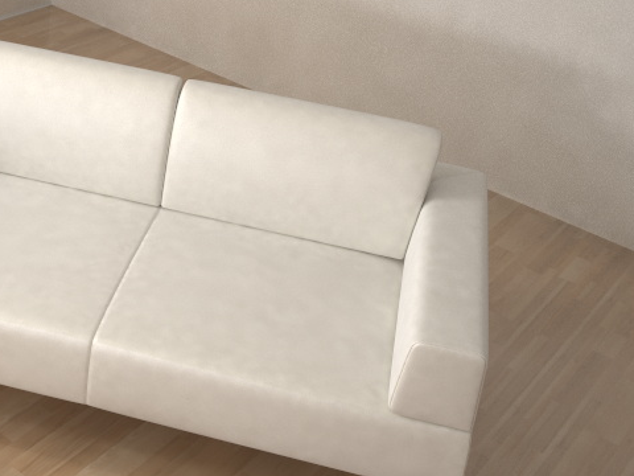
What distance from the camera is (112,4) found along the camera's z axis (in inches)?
207

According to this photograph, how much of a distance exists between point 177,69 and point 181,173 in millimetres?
1925

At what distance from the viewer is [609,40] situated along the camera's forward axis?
160 inches

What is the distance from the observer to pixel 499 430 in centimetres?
338

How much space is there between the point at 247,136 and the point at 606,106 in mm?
1563

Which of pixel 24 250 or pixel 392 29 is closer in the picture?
pixel 24 250

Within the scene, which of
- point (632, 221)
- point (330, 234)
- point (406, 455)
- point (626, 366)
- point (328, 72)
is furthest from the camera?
point (328, 72)

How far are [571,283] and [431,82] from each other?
94cm

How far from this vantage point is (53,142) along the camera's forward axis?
3.24m

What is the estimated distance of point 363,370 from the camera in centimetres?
285

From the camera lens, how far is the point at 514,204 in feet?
14.7

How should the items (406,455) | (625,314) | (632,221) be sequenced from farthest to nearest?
(632,221)
(625,314)
(406,455)

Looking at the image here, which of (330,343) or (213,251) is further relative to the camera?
(213,251)

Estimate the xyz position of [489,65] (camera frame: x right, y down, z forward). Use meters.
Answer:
(0.64, -0.64, 4.34)

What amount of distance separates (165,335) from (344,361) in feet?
1.39

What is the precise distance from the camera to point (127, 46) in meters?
5.19

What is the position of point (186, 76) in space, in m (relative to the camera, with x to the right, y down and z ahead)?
(-0.56, -0.69, 5.02)

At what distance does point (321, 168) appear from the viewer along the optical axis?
125 inches

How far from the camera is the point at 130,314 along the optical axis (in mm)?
2867

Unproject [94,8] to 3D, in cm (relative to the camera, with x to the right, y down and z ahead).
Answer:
(-105, -106, 534)

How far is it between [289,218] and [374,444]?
70cm

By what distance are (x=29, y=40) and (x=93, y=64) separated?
6.63 ft

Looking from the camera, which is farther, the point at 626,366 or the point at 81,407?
the point at 626,366
